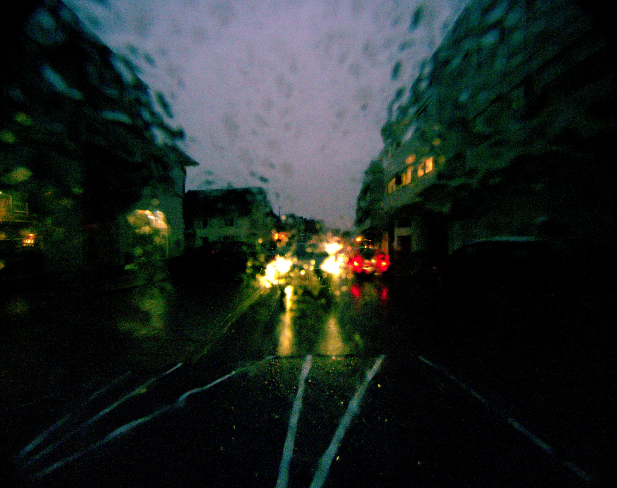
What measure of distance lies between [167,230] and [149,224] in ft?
5.04

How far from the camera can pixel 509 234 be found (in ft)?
26.5

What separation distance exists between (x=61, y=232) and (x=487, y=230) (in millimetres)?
15946

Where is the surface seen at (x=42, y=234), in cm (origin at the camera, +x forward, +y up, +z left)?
(700, 38, 864)

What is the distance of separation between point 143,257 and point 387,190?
18.1m

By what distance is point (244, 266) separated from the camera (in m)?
8.76

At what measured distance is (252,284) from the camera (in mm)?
9225

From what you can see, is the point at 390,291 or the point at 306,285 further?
the point at 390,291

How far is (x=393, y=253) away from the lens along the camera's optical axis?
20.3m

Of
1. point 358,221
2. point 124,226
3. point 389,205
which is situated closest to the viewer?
point 124,226

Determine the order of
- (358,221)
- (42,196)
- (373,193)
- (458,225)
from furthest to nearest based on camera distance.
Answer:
(358,221)
(373,193)
(458,225)
(42,196)

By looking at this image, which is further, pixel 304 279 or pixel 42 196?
pixel 42 196

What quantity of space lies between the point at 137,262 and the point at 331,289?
1083 cm

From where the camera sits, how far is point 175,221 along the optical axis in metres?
13.9

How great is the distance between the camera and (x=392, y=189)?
673 inches

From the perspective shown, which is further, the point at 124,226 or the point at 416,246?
the point at 416,246

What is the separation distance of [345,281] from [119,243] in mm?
10242

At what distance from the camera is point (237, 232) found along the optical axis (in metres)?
29.1

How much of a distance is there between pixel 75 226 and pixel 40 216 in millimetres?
920

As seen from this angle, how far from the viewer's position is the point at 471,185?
919 centimetres

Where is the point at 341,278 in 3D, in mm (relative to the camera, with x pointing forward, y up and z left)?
(10141, -1521, -1488)

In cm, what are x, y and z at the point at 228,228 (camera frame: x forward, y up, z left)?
(2921, 246, 1089)

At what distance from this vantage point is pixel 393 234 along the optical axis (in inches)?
809
